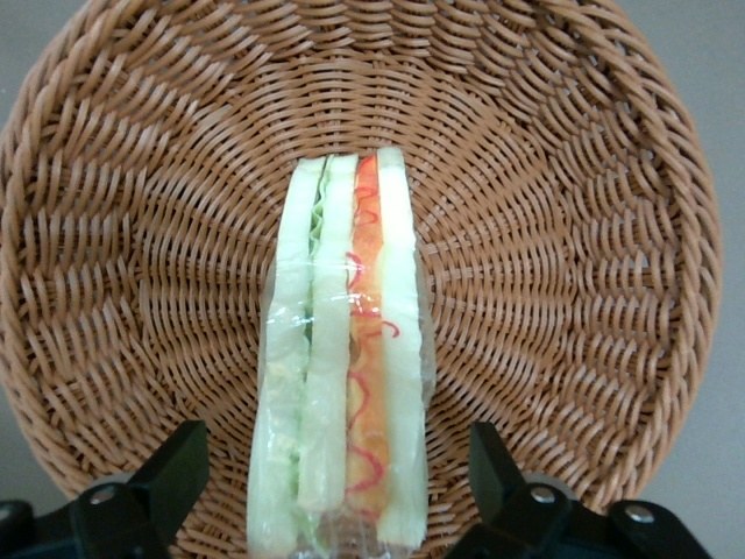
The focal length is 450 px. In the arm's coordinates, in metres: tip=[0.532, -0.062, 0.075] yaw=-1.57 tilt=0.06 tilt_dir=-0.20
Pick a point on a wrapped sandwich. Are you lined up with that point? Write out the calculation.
Wrapped sandwich: pixel (343, 373)
Spot straight below the gripper: (342, 430)
Offset right in the image ≈ 0.002 m
Offset up in the image ≈ 0.029 m
Image right, in the arm's axes = (cos(yaw), sin(yaw)) = (cos(-1.57), sin(-1.57)) = (0.001, -1.000)
Image up, in the arm's axes = (-sin(yaw), cos(yaw)) = (1.000, 0.001)
Move = offset right * image right + offset up * image up = 0.002 * (0.001, -1.000) + 0.029 * (1.000, 0.001) = (0.029, -0.002) m
Goal = tip + move = (0.532, -0.062) + (0.029, -0.002) = (0.561, -0.064) m
Distance to move = sqrt(0.029^2 + (-0.002)^2) = 0.029 m
Lined up (within 0.02 m)? 0.029 >= 0.02, so no
